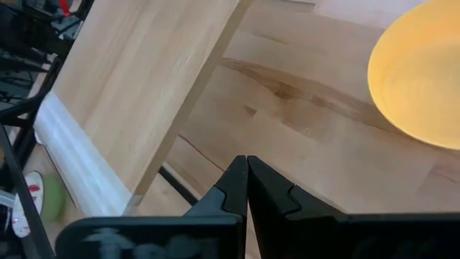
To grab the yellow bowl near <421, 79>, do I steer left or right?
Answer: Right
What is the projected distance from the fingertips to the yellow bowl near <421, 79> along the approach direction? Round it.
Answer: Around 11 centimeters
